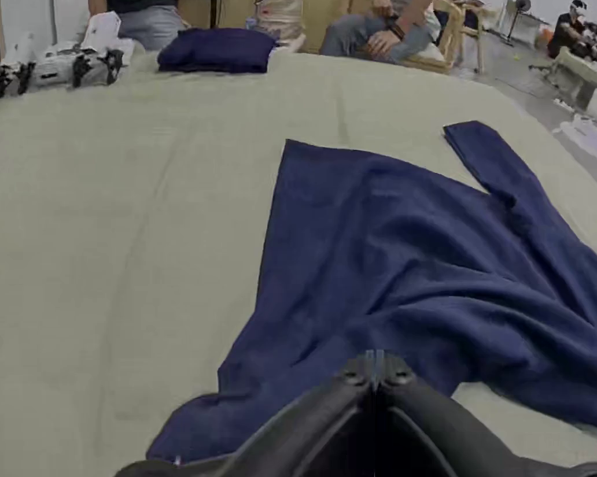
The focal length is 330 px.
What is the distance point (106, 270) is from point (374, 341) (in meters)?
0.298

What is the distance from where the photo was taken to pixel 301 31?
1.668 metres

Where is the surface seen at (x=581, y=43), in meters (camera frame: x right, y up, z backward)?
(3.463, 2.508, -2.551)

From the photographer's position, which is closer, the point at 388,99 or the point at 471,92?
the point at 388,99

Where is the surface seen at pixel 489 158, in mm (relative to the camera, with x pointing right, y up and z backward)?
(343, 145, -512)

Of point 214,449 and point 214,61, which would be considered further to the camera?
point 214,61

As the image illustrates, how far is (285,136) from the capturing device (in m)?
0.546

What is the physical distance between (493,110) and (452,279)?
2.305 feet

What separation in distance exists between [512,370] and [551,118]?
2938mm

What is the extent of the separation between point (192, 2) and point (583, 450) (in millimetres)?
2180

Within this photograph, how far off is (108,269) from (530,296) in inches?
17.65

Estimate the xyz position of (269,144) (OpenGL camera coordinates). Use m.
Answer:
(-0.050, 0.151, -0.525)

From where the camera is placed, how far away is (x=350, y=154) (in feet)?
1.609

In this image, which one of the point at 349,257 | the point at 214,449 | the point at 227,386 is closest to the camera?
the point at 214,449

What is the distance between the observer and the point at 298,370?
26.2cm

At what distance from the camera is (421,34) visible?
1.195m

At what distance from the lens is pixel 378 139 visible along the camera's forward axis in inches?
21.92

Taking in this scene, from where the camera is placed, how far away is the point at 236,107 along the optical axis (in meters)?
0.625

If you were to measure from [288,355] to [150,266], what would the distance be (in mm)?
186

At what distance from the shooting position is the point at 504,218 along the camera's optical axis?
0.402 m

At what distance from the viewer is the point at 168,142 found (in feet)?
1.733

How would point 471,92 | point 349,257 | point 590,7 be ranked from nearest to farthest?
point 349,257, point 471,92, point 590,7
